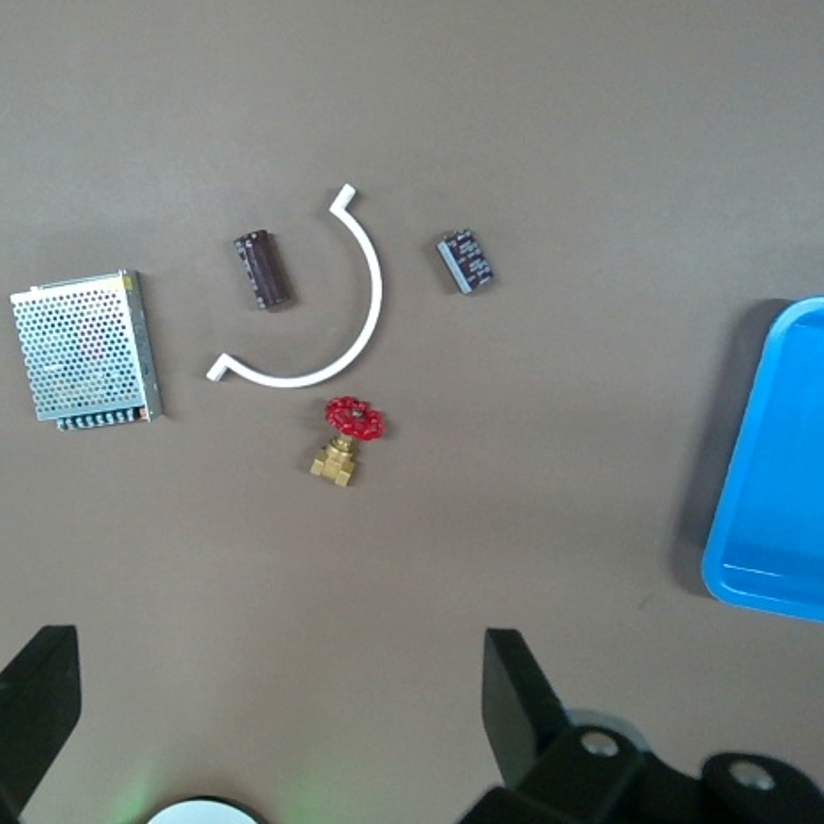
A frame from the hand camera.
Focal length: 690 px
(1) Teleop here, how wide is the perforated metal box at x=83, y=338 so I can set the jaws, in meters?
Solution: In reality, the perforated metal box at x=83, y=338 is 0.104 meters wide.
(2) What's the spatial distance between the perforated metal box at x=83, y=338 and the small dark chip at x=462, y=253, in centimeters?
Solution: The 3D distance between the perforated metal box at x=83, y=338 and the small dark chip at x=462, y=253 comes to 31.8 centimeters.
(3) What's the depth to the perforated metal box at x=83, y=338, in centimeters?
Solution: The perforated metal box at x=83, y=338 has a depth from the camera of 57.1 centimeters.
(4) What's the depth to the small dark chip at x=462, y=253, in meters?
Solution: The small dark chip at x=462, y=253 is at a depth of 0.547 meters.
